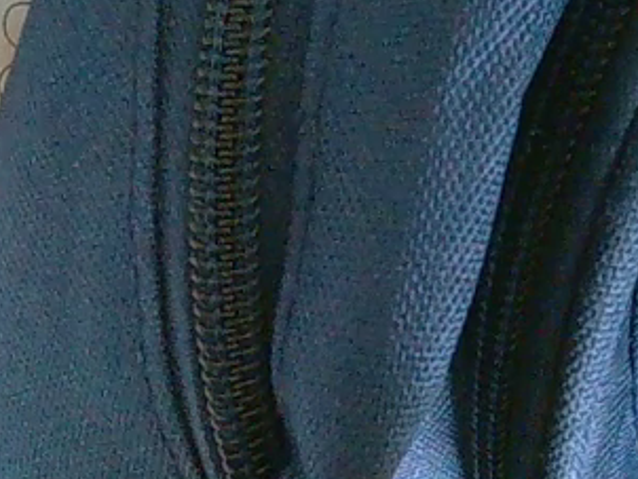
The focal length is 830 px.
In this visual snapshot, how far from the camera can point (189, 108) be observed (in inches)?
3.55

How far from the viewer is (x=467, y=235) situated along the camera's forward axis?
0.075 meters

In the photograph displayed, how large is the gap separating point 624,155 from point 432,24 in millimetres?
23

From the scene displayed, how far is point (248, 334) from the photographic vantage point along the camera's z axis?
0.091 metres

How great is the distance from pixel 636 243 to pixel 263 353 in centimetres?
4.0

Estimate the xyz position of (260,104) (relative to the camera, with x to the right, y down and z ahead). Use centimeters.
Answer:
(-0.6, -1.4, 8.9)

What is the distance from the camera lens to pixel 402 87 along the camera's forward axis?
0.253 ft

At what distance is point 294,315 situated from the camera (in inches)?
3.37

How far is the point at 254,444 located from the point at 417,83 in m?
0.044

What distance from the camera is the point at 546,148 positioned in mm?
86

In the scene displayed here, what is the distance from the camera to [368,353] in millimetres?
78

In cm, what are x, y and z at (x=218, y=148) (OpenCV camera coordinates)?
(-1.1, -1.0, 8.9)

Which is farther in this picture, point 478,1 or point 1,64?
point 1,64

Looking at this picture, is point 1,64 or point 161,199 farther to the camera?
point 1,64

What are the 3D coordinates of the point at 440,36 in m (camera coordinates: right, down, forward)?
(0.011, -0.018, 0.075)

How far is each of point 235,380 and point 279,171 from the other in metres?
0.024

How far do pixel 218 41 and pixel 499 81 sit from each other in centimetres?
3.1

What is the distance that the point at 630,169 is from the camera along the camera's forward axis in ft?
0.267

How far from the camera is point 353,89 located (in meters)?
0.080
